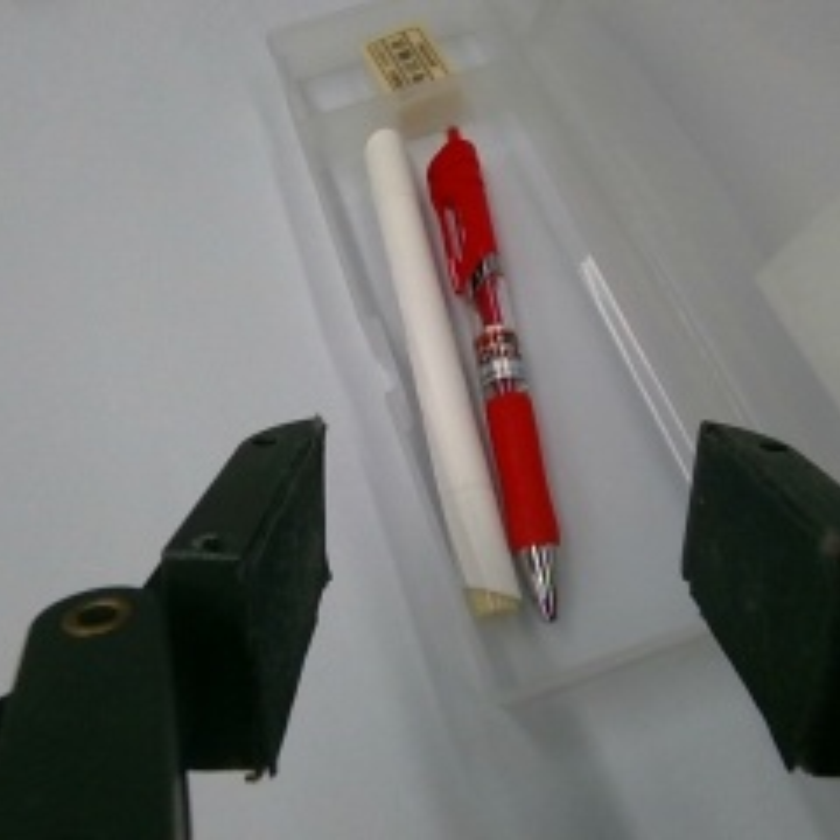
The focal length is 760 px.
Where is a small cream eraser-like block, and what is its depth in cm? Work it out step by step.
Position in the image: (411, 57)
Endpoints: (385, 96), (451, 63)
Apparent size = √((451 − 385)² + (96 − 63)²) = 74 px
True size ≈ 2.4 cm
Depth = focal length × true size / apparent size = 760 × 2.4 / 74 = 24.6 cm
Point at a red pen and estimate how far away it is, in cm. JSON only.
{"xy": [498, 369], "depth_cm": 19.1}
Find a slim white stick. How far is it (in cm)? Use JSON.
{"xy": [428, 369], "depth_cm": 19.8}
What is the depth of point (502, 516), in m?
0.182
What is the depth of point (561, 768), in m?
0.160
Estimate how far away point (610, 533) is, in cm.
18.1
